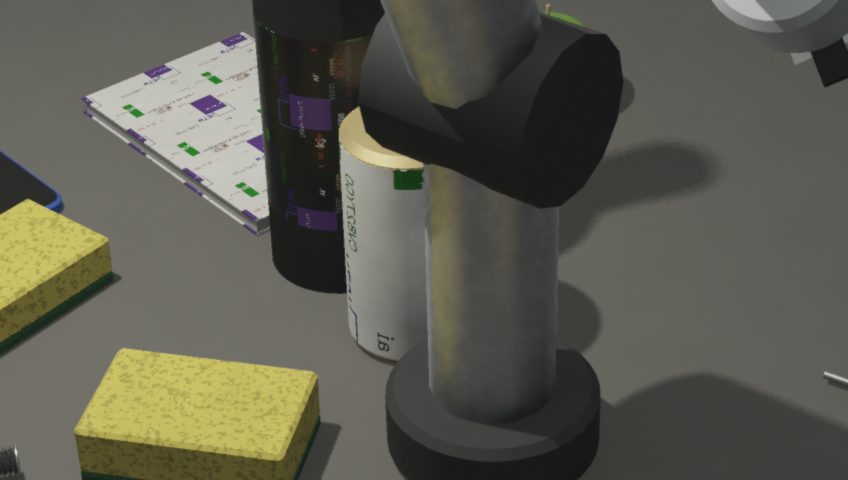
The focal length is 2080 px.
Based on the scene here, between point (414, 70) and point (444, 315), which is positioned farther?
point (444, 315)

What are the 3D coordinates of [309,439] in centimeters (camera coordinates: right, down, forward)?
(-5.4, 9.4, 98.0)

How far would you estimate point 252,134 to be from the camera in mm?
1196

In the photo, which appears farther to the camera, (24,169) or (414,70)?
(24,169)

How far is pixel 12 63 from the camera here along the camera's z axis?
4.231ft

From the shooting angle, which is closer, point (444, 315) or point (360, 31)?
point (444, 315)

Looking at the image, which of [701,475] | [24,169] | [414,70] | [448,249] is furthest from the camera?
[24,169]

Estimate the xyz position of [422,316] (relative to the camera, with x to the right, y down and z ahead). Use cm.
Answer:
(-0.1, 3.7, 101.3)

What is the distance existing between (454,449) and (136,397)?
0.153 meters

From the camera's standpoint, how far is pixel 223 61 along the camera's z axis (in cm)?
126.6

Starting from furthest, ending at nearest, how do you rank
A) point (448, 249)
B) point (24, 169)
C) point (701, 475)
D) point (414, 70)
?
1. point (24, 169)
2. point (701, 475)
3. point (448, 249)
4. point (414, 70)

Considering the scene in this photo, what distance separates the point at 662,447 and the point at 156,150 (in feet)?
1.203

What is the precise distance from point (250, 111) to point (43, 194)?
0.136 m

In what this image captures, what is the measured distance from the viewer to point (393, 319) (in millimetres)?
1015

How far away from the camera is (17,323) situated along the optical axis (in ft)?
3.439

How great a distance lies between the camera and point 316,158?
40.83 inches

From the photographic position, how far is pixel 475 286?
0.898 meters

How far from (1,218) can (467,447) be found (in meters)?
0.313

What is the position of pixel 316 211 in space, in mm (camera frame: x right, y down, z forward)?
(-55, -14, 1056)

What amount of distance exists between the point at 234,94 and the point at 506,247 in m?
0.388

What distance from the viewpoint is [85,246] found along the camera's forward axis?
107.4 centimetres

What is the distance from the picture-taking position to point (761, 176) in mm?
1166

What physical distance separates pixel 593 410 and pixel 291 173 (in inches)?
8.16
